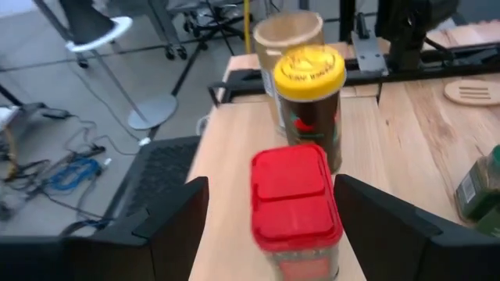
**Question:** How far ahead of the fingertips is the green-lidded jar at (480, 191), measured along the gripper's pointing direction? Report lengths in centimetres. Just the number.
**Answer:** 14.4

**Question:** would 3.3 centimetres of forward travel leave the gripper short of the red square tin at (295, 204)
Reply YES or NO.
**Answer:** NO

**Question:** To center the red square tin at (295, 204) on the gripper's axis, what sideways and vertical motion is required? Report lengths in centimetres.
**Answer:** right by 1.4; down by 2.4

**Question:** Up or down relative to the camera picture to get the arm pointing at the green-lidded jar at (480, 191)?
**Answer:** down

**Question:** Estimate the left/right move needed to align the gripper with the green-lidded jar at (480, 191). Report lengths in centimetres.
**Answer:** right by 24.0

